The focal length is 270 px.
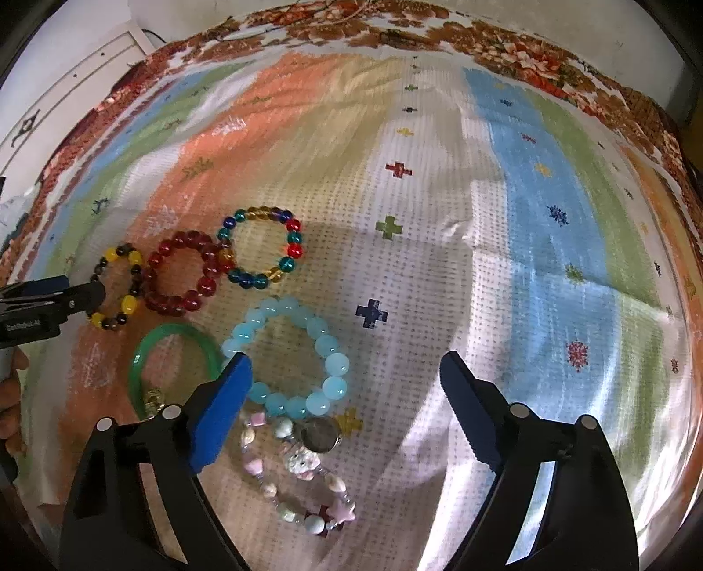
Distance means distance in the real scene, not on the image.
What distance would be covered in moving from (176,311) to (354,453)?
0.445 feet

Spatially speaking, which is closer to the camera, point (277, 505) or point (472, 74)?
point (277, 505)

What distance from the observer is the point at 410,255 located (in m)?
0.158

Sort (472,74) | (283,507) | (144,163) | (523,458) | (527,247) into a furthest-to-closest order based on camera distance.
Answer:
(472,74) > (144,163) > (527,247) > (283,507) > (523,458)

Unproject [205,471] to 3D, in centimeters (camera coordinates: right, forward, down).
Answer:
(-8.1, 10.9, 10.3)

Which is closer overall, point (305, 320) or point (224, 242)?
point (305, 320)

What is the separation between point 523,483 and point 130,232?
0.304 m

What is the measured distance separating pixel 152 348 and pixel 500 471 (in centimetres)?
19.4

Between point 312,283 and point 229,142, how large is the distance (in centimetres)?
19.5

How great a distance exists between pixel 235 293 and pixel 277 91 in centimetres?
29.0

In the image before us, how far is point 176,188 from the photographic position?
206mm

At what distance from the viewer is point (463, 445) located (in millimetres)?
113

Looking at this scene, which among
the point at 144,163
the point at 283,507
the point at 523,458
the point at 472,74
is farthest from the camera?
the point at 472,74

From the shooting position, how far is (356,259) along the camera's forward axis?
0.159 metres

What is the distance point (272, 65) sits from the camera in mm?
323

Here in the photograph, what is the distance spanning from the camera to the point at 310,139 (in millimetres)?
218

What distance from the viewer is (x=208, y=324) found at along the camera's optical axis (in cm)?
14.8

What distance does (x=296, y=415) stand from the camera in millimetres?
123

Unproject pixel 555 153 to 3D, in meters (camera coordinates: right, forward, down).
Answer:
(0.237, 0.216, -0.156)

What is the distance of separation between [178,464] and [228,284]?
0.415ft

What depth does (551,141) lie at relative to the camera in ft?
0.749

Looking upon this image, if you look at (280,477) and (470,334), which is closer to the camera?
(280,477)

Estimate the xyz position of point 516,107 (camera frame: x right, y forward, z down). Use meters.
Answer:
(0.236, 0.264, -0.255)
